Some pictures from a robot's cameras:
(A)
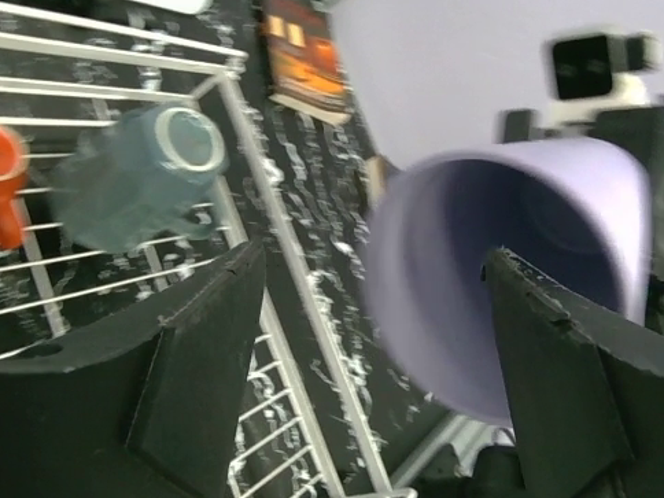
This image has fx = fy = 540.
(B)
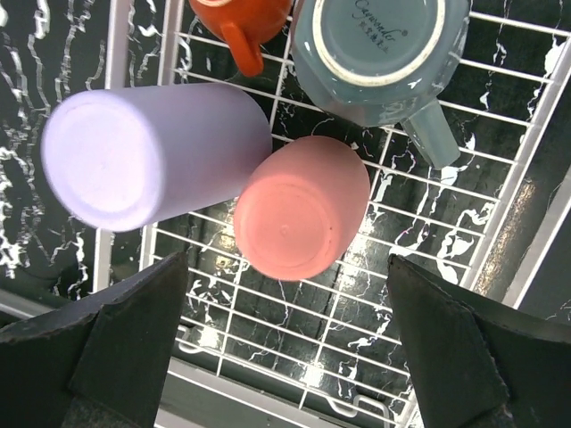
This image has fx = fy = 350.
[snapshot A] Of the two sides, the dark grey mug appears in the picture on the left.
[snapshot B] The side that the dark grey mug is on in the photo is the right.
